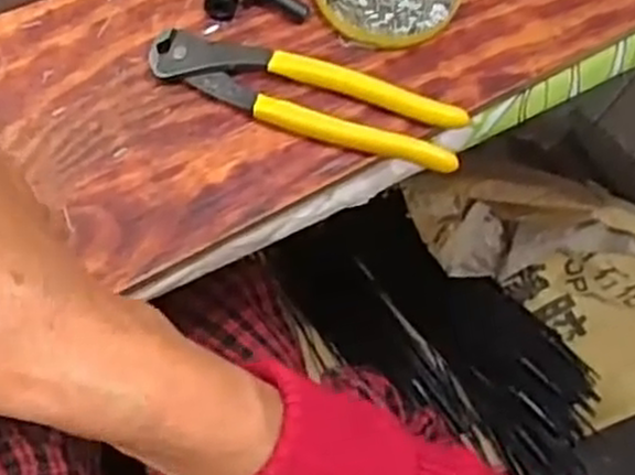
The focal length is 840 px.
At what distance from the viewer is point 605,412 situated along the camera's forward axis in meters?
1.17

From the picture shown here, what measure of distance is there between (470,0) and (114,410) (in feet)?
1.13

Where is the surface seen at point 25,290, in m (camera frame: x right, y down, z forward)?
(-0.075, 0.014, 0.214)

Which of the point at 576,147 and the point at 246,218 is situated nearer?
the point at 246,218

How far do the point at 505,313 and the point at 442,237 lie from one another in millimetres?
134

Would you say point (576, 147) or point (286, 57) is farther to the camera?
point (576, 147)

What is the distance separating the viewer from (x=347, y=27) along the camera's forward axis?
18.16 inches

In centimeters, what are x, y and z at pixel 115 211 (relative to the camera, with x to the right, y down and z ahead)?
(-10.1, -1.3, 41.5)

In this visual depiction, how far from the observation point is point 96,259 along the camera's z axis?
408 millimetres

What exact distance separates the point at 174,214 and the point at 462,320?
80.2cm

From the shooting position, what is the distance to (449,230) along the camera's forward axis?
1123 mm

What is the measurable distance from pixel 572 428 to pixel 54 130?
2.994 feet

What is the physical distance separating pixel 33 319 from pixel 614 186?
1.22 meters

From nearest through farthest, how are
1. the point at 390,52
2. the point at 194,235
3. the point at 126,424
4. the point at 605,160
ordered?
the point at 126,424
the point at 194,235
the point at 390,52
the point at 605,160

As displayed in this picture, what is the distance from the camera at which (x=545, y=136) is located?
54.25 inches

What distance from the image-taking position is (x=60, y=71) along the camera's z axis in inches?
17.26

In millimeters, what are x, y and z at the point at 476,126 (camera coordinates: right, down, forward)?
(89, -63, 480)

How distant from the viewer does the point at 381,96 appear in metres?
0.45

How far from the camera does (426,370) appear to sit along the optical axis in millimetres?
1175

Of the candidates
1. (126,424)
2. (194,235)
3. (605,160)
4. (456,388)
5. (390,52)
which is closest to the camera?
(126,424)

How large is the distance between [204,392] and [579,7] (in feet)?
1.17

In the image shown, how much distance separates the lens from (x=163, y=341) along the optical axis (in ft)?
0.76

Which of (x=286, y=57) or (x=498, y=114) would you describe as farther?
(x=498, y=114)
